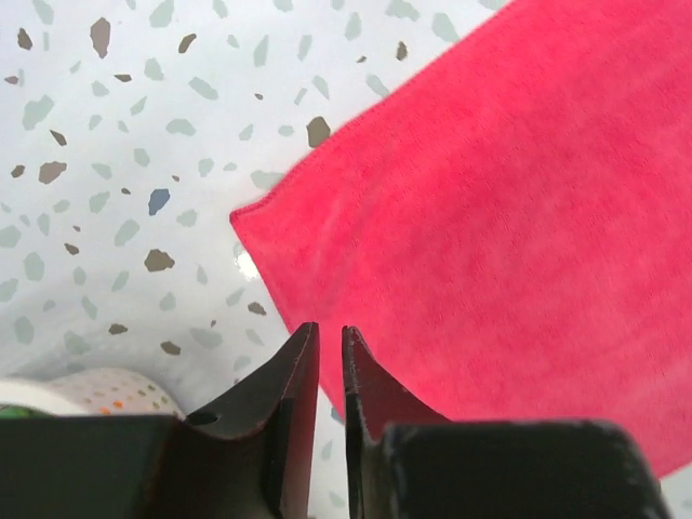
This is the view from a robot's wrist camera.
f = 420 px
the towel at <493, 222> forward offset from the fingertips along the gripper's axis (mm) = 106
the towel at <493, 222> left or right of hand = right
